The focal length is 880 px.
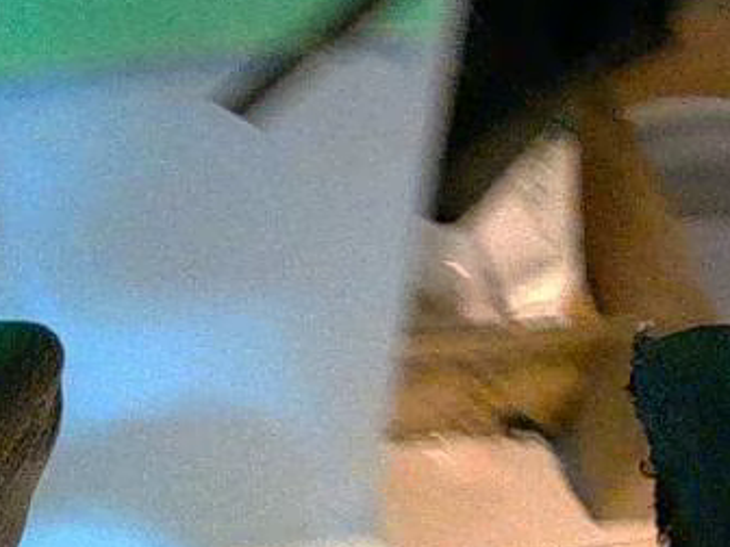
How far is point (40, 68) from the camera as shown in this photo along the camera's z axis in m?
0.300

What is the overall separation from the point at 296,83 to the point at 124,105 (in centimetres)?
6.4

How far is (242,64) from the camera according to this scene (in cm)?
31.4

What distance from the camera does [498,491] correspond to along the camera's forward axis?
0.823 meters

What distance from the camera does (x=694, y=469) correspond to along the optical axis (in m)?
0.092

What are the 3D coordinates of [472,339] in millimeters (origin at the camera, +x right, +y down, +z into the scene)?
(89, 56, 753)

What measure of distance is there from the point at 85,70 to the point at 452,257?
45.2 cm

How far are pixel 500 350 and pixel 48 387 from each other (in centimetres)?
69.6

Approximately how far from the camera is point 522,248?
0.733 metres

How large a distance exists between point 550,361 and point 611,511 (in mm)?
143

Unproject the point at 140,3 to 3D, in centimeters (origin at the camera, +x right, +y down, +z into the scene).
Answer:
(-7.6, -9.1, 28.7)

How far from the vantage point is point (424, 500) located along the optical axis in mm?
813

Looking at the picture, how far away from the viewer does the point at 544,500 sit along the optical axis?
0.818 meters

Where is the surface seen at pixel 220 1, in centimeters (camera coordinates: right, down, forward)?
(-4.9, -9.2, 29.3)

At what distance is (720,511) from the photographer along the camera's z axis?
0.286 feet

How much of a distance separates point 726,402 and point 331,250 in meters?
0.325

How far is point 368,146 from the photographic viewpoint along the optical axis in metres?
0.359
